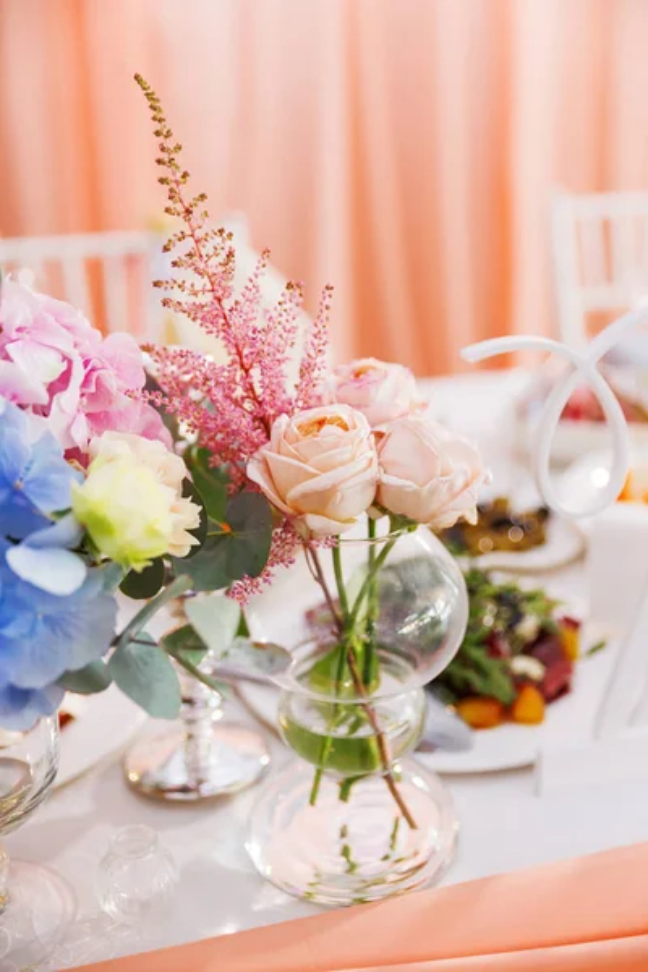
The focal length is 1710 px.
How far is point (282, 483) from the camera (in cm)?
86.9
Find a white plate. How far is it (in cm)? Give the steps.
Pixel: (506, 736)
Endpoints: (266, 723), (593, 716)
Span in pixels = sqrt((593 - 266)**2 + (723 - 716)**2) = 327 px
True span ~ 20.9 cm
Depth = focal length * true span / span in pixels = 1710 * 20.9 / 327 = 109.3 cm
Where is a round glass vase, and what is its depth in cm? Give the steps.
Pixel: (358, 716)
Endpoints: (342, 904), (378, 525)
Span in pixels = sqrt((378 - 342)**2 + (904 - 525)**2) = 381 px
True span ~ 21.5 cm
Depth = focal length * true span / span in pixels = 1710 * 21.5 / 381 = 96.5 cm
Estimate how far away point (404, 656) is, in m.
0.962
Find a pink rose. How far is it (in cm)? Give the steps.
Pixel: (319, 468)
Endpoints: (318, 535), (321, 405)
Span in pixels = sqrt((321 - 318)**2 + (535 - 405)**2) = 130 px
True span ~ 6.6 cm
Depth = focal length * true span / span in pixels = 1710 * 6.6 / 130 = 86.8 cm
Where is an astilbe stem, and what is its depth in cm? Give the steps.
Pixel: (242, 332)
Endpoints: (140, 75), (285, 561)
Span in pixels = sqrt((285 - 140)**2 + (561 - 75)**2) = 507 px
True span ~ 26.6 cm
Depth = focal length * true span / span in pixels = 1710 * 26.6 / 507 = 89.7 cm
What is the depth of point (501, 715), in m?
1.099
